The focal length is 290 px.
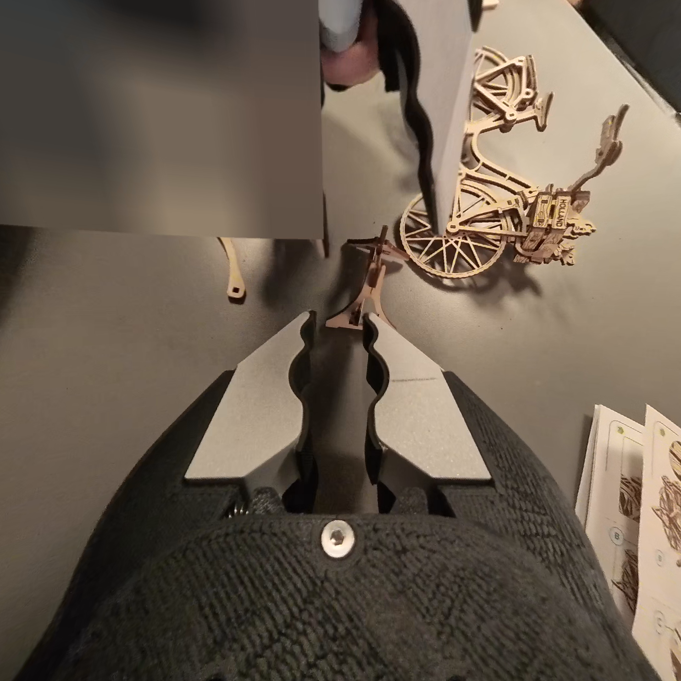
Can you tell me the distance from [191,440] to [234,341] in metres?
0.08

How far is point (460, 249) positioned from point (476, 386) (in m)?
0.09

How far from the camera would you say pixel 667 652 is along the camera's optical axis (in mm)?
112

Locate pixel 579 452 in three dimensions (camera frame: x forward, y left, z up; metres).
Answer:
(0.158, -0.132, -0.062)

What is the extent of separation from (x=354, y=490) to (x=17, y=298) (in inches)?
7.43

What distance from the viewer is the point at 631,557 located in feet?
0.44

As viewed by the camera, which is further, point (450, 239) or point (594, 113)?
point (594, 113)

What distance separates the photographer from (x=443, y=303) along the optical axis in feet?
0.58

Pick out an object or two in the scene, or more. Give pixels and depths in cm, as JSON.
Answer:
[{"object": "wooden bicycle model", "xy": [490, 191], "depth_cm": 18.4}, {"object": "loose curved wooden strip", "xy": [232, 272], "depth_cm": 15.8}, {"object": "grey table", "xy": [110, 331], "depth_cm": 14.2}]

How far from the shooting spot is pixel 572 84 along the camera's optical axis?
28.2 centimetres

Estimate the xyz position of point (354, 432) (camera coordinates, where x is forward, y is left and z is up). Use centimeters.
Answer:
(14.4, -0.7, -4.6)

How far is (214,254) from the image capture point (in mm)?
164

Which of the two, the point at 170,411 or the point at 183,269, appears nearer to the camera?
the point at 170,411

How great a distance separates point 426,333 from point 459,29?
124mm

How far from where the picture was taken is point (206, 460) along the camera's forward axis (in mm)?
68

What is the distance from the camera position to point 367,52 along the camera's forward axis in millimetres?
147

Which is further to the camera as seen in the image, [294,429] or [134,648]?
[294,429]

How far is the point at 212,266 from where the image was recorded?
162mm
